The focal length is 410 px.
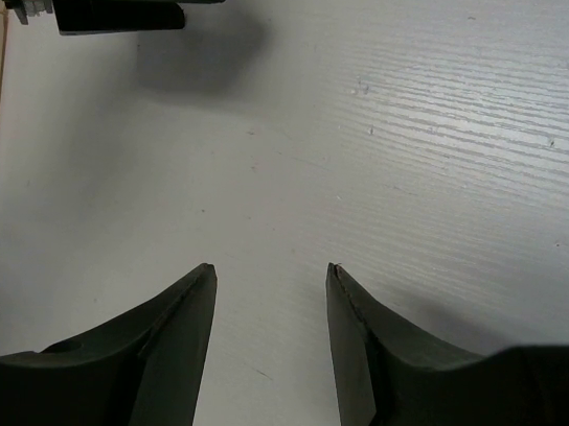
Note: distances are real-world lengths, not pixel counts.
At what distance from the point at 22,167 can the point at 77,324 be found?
0.550ft

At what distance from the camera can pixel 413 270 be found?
204 millimetres

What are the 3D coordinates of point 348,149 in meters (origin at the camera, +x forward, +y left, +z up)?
(0.222, -0.035, 0.034)

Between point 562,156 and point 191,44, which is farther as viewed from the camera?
point 191,44

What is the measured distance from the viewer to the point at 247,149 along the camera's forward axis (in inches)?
10.18

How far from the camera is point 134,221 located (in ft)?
1.03

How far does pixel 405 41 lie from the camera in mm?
207

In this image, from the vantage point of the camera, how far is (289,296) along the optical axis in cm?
24.2

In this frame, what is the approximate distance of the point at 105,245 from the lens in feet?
1.10

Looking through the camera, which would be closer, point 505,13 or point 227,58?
point 505,13

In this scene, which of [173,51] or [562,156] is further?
[173,51]

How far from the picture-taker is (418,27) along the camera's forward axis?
204 millimetres

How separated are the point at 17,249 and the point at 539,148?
45.1 centimetres

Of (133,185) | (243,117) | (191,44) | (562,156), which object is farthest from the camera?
(133,185)

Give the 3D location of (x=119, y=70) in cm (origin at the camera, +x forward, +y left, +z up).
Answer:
(32.3, 12.9, 11.1)

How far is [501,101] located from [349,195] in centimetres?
8.4

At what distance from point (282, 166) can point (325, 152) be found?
0.095 ft

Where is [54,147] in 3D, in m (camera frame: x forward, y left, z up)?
(0.372, 0.208, 0.059)

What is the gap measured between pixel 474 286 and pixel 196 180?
7.25 inches

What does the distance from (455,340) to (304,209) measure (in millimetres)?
105

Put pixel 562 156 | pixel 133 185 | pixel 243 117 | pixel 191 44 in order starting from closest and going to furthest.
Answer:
1. pixel 562 156
2. pixel 243 117
3. pixel 191 44
4. pixel 133 185

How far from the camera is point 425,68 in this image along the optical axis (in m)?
0.20

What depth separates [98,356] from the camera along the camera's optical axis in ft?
0.21
